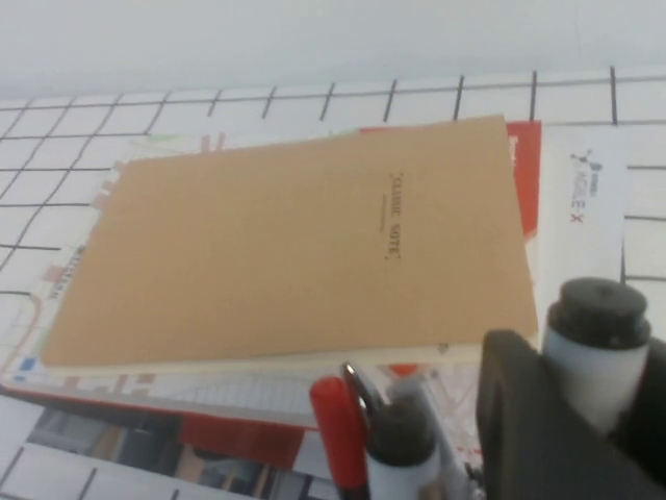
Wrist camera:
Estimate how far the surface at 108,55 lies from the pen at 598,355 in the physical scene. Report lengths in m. 0.503 metres
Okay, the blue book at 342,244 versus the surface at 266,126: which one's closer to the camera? not visible
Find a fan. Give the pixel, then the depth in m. can't see any fan
